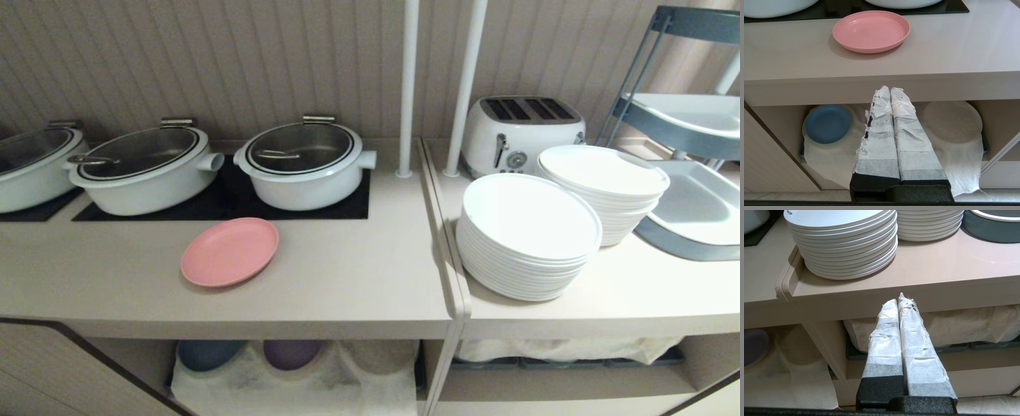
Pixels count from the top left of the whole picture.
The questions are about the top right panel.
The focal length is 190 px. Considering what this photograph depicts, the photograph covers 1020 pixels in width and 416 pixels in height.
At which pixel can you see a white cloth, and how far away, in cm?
(833, 160), 75.4 cm

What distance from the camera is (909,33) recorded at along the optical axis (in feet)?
1.53

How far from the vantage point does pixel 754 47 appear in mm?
486

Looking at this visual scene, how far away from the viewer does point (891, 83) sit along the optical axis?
0.42 meters

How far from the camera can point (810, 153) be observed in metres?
0.75

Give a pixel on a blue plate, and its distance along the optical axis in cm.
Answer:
[828,124], 81.9 cm

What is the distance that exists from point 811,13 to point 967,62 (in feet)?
1.65

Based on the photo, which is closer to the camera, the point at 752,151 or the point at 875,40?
the point at 875,40

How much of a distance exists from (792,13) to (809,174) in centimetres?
69.4

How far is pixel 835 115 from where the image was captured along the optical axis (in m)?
0.84

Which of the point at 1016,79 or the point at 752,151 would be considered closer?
the point at 1016,79

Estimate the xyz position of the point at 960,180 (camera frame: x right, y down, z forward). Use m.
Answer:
(0.338, 0.337, 0.814)

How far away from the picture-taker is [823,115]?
84.3 centimetres

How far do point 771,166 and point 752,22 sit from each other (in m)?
0.57

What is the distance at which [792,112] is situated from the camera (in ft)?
2.40

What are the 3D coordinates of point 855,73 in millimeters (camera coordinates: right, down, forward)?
(-58, -65, 406)

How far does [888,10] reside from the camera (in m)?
0.60

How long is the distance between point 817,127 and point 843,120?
118 mm

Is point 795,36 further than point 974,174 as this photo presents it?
No
